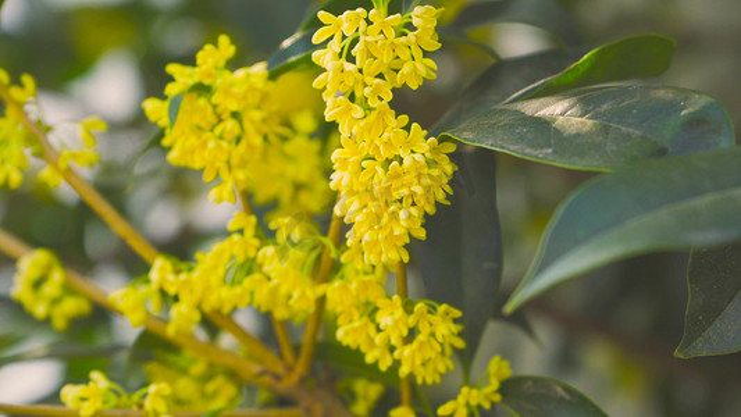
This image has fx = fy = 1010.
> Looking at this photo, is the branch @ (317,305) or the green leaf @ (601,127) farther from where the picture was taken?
Of the pair the branch @ (317,305) and the green leaf @ (601,127), the one farther out is the branch.
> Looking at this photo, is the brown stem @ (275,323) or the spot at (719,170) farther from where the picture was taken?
Of the pair the brown stem @ (275,323) and the spot at (719,170), the one farther out is the brown stem @ (275,323).
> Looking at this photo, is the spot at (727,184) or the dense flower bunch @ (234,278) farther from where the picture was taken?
Of the pair the spot at (727,184) and the dense flower bunch @ (234,278), the one farther out is the dense flower bunch @ (234,278).
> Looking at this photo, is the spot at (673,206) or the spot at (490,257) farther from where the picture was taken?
Of the pair the spot at (673,206) and the spot at (490,257), the one farther out is the spot at (490,257).
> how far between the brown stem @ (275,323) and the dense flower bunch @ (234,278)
Between the brown stem @ (275,323) and the dense flower bunch @ (234,278), the distance is 2.4cm.
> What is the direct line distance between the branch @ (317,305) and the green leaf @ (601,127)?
The distance separating the branch @ (317,305) and the green leaf @ (601,127) is roughly 10.5cm.
